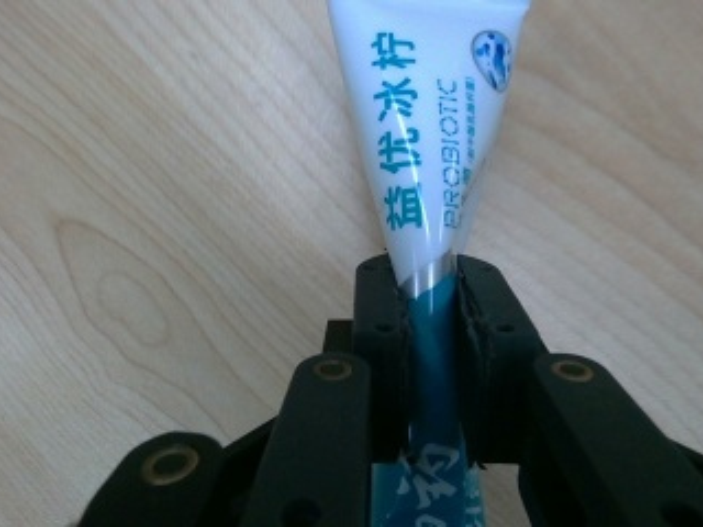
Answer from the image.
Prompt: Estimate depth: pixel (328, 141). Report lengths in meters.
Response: 0.132

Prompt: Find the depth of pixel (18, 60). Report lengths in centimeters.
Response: 14.0

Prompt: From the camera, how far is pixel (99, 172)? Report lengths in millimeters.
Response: 135

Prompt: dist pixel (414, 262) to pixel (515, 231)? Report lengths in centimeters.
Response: 5.2

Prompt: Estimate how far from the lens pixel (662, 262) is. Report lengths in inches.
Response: 4.8

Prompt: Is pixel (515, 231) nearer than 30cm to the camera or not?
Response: yes

